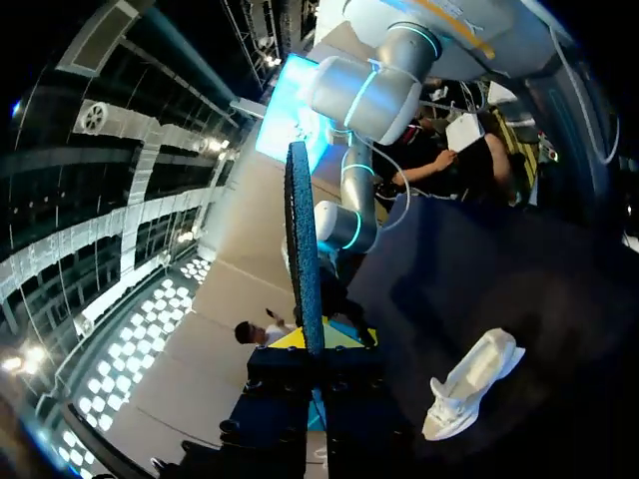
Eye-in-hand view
The distance between the lens and the point at <243, 251> is 8.6 ft.
The point at <275, 291> has a depth from the camera of 9.1 ft.
The distance separating the point at <155, 299> and the point at <243, 251> is roughly 16.2 ft.
Looking at the point at <155, 299> and the point at <153, 328>, the one further back is the point at <155, 299>.
